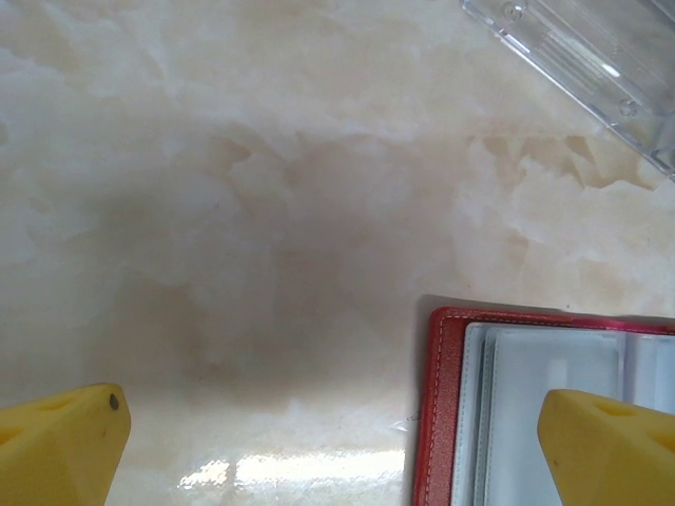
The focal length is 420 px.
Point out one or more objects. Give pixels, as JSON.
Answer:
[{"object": "clear plastic tray", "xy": [591, 63]}]

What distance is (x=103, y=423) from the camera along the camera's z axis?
0.085m

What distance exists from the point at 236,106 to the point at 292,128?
1.9cm

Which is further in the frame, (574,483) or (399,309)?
(399,309)

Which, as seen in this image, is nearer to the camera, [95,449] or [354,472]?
[95,449]

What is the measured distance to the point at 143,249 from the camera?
4.97 inches

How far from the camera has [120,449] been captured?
92 mm

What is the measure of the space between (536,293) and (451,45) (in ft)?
0.319

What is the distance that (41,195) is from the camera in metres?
0.120

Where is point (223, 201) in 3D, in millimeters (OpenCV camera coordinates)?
(-34, -17, 132)

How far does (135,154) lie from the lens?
126 millimetres

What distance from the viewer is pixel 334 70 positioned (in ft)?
0.462

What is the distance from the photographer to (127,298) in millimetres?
125

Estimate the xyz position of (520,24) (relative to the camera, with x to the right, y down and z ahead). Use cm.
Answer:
(7.2, -8.8, 15.6)

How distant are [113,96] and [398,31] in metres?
0.098

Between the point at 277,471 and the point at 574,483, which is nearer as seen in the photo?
the point at 574,483

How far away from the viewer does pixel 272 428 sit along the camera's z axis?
0.438 feet

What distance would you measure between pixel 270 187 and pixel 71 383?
0.084 meters
